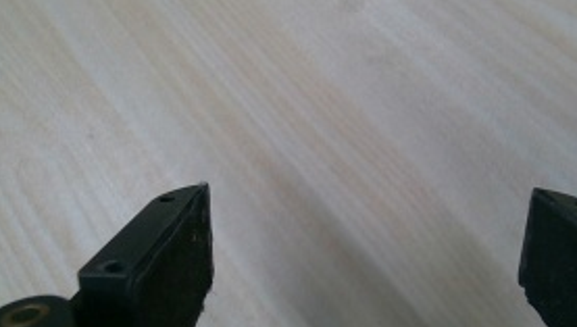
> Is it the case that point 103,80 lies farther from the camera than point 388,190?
Yes.
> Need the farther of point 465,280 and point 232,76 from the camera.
point 232,76
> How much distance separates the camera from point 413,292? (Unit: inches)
4.8
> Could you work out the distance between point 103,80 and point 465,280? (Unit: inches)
5.2
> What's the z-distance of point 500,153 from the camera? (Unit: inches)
5.0
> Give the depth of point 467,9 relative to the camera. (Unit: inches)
5.4
